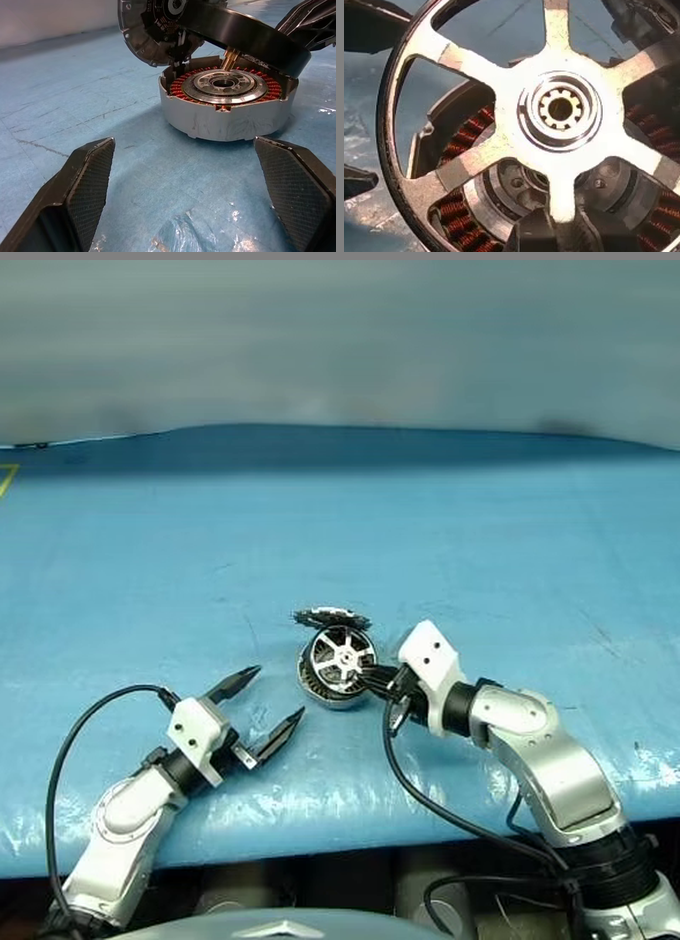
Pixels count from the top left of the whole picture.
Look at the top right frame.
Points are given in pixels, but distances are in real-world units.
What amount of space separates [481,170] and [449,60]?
0.024 meters

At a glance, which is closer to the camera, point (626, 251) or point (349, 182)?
point (626, 251)

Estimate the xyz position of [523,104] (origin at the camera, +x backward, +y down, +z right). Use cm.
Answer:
(-9.6, -0.4, 0.2)

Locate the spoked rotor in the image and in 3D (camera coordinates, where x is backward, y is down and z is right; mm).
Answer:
(555, 105), at (-97, -4, 9)

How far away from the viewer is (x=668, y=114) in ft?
0.391

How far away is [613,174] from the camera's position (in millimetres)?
112

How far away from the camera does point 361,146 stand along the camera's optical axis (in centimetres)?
19.1

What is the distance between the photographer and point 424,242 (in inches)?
3.81

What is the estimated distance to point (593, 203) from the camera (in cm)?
11.2

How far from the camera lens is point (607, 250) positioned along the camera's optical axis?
74 mm

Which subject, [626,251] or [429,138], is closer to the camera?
[626,251]

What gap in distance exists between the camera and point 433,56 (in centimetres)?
9.8

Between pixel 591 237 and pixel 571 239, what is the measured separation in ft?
0.038

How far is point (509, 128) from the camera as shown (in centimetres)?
9.5

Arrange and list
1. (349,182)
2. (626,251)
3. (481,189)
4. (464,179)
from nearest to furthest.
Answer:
(626,251) < (464,179) < (481,189) < (349,182)

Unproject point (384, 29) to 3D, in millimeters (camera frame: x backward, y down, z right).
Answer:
(-197, -40, -54)
